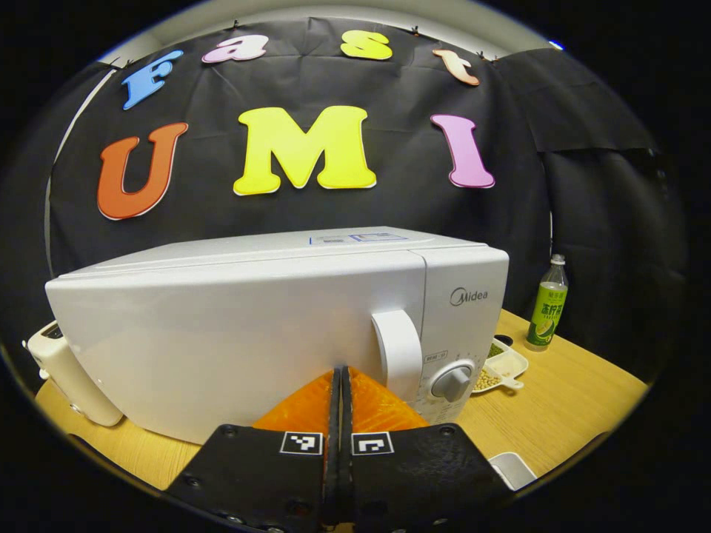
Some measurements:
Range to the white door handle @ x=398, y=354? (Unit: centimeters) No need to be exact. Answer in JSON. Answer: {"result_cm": 11}
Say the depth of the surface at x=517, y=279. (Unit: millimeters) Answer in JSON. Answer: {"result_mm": 587}
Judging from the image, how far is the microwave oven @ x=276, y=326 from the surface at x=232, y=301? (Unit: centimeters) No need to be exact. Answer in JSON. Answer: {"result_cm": 3}
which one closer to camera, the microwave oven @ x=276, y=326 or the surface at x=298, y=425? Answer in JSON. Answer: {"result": "surface at x=298, y=425"}
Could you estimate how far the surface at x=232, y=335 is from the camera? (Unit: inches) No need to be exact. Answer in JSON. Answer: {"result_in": 4}
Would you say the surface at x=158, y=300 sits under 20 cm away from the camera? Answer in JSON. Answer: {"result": true}
